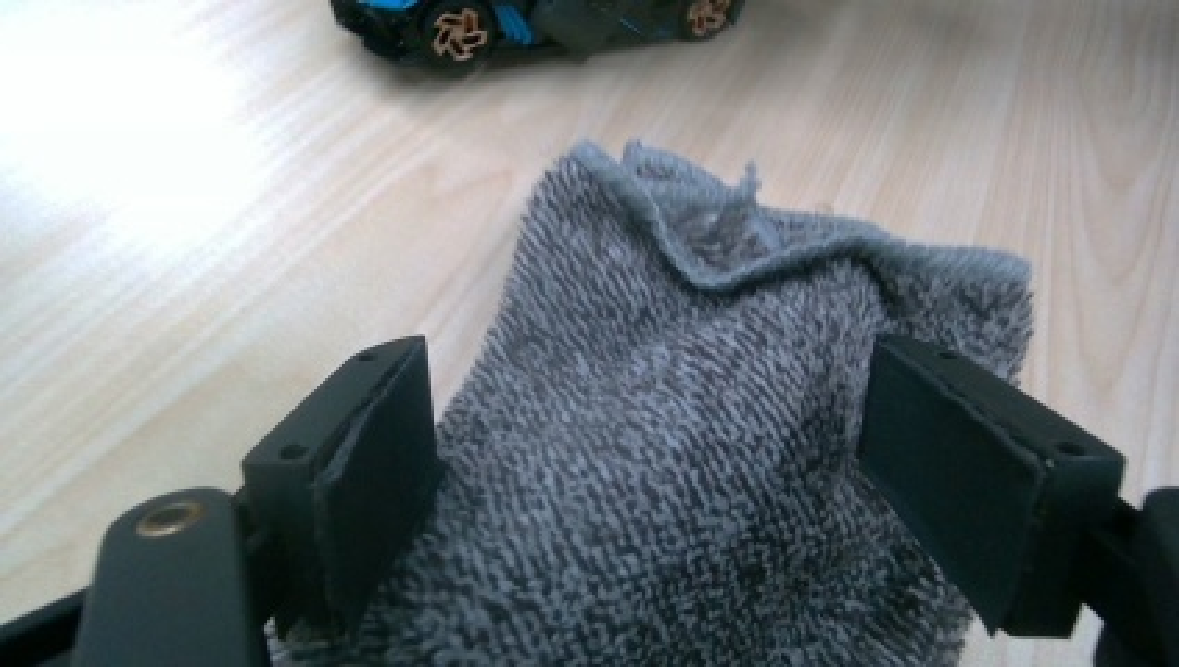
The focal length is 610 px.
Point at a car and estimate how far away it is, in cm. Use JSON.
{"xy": [443, 34], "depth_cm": 18.8}
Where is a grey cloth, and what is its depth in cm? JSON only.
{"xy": [665, 532], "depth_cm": 8.7}
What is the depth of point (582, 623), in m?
0.083
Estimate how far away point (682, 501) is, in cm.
8.9
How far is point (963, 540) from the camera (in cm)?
7.0
